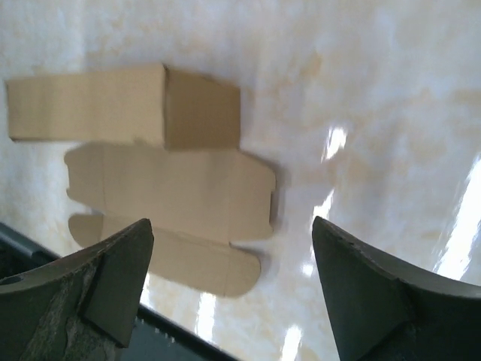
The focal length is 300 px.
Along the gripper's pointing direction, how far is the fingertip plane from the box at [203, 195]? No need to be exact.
Around 4 inches forward.

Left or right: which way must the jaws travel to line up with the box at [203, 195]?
Left, no doubt.

